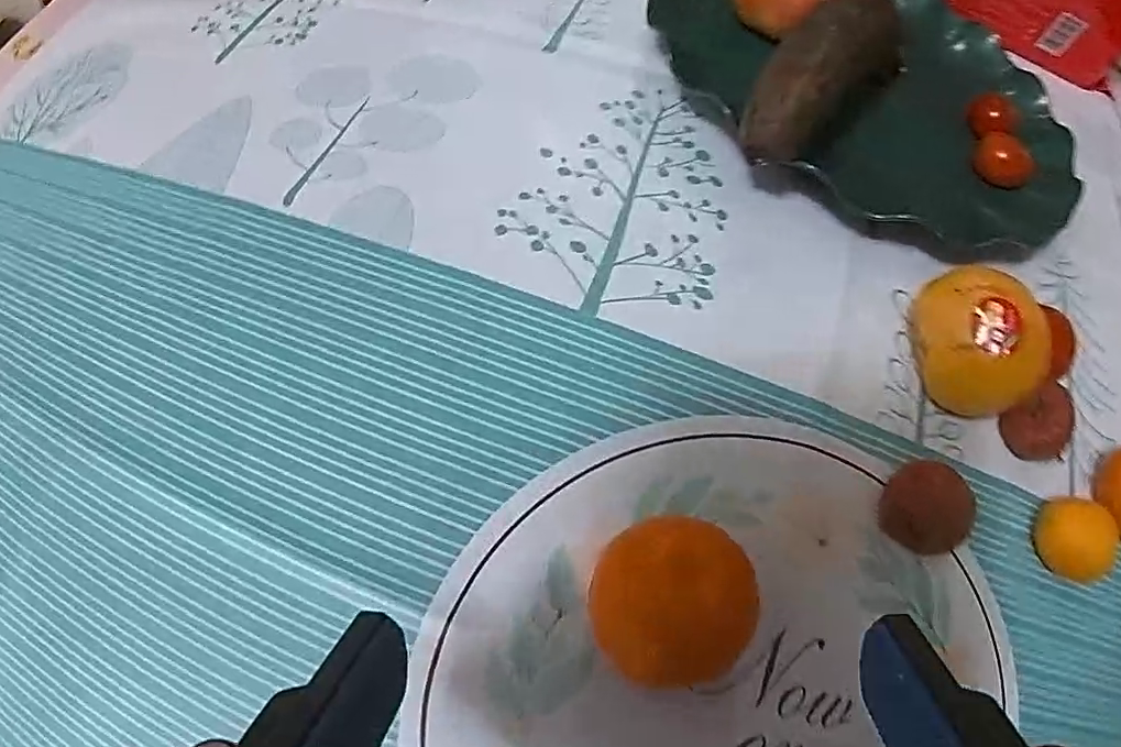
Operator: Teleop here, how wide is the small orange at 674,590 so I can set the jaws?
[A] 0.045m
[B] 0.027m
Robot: [A]
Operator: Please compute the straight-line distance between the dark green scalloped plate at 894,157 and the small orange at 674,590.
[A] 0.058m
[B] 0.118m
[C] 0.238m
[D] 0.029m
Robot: [C]
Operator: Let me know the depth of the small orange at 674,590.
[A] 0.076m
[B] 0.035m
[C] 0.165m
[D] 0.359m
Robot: [C]
